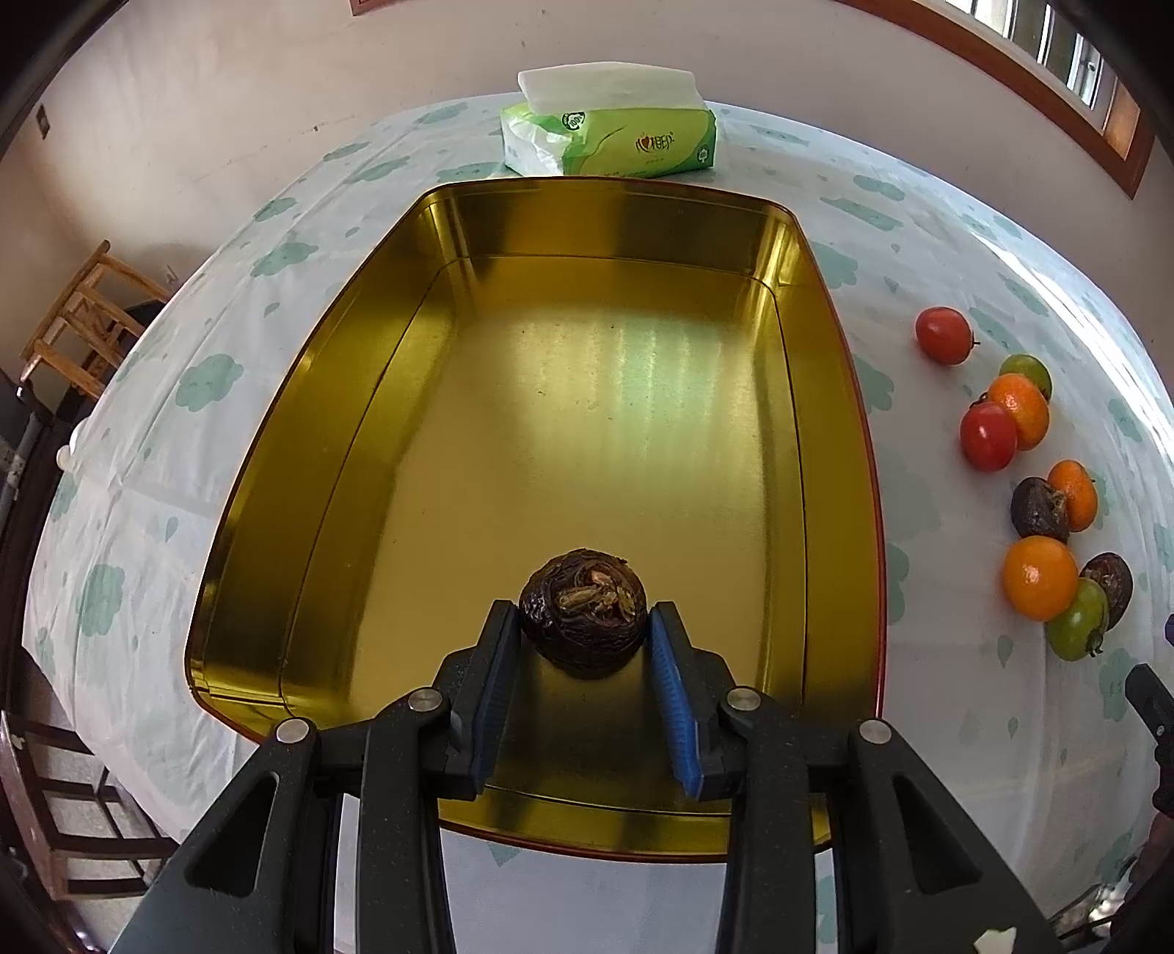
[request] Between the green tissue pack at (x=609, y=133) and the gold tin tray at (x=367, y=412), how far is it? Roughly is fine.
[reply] 22 centimeters
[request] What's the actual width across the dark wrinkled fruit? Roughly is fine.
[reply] 3 centimeters
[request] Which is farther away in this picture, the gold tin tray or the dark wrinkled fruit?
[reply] The gold tin tray
